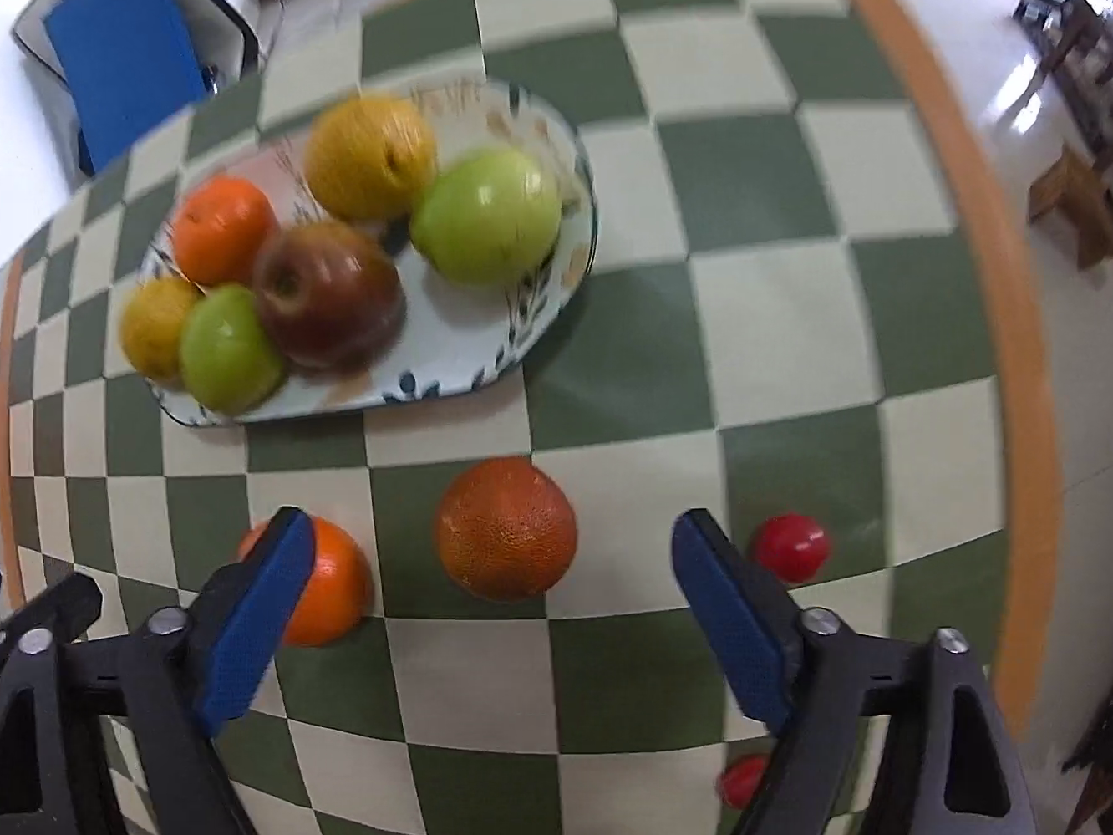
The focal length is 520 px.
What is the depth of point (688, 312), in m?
0.208
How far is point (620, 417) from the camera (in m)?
0.211
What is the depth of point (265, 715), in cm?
23.9
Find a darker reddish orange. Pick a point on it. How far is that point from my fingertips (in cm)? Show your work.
Where the fingertips would meet: at (496, 516), depth ≈ 12.9 cm
Darker reddish orange: at (505, 527), depth ≈ 16.8 cm
Ahead = object depth - fingertip depth = 16.8 - 12.9 = 3.9 cm
Right of the fingertips ≈ 0.4 cm
Down from the fingertips ≈ 1.5 cm
Straight-line distance = sqrt(ahead^2 + right^2 + down^2) = sqrt(3.9^2 + 0.4^2 + 1.5^2) = 4.2 cm
